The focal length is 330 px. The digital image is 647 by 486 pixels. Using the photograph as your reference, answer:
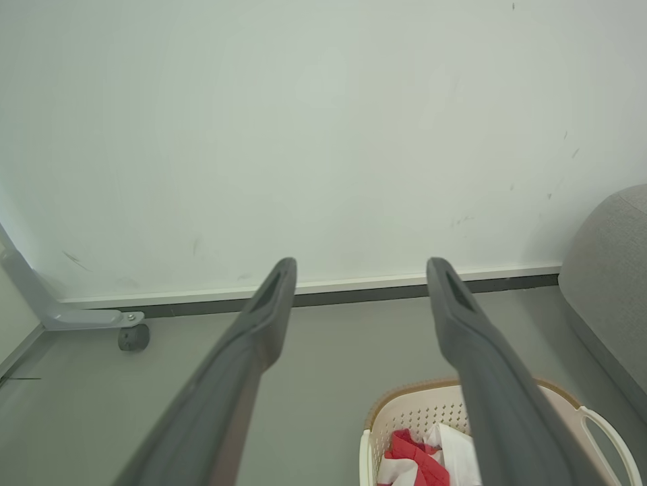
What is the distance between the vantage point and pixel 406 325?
0.699m

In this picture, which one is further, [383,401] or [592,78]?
[592,78]

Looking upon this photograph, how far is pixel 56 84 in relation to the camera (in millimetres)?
559

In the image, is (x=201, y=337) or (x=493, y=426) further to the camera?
(x=201, y=337)

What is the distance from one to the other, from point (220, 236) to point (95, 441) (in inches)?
16.30

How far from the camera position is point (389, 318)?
722 millimetres

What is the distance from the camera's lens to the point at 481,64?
0.521 m

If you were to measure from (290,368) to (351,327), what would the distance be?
15.8 cm

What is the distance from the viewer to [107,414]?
596 mm

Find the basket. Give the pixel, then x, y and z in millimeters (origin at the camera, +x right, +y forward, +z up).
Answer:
(412, 411), at (127, 436, -239)

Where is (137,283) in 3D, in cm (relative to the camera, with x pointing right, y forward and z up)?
(-40.7, 75.3, -9.1)

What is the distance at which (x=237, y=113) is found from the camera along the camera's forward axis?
0.575 metres

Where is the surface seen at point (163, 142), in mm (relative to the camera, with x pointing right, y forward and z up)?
(-277, 602, 176)

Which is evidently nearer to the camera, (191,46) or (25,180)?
(191,46)

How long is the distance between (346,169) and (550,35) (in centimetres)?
40.6

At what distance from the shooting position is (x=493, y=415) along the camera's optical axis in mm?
60

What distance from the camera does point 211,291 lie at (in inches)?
29.73

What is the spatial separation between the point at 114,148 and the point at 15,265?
0.303m
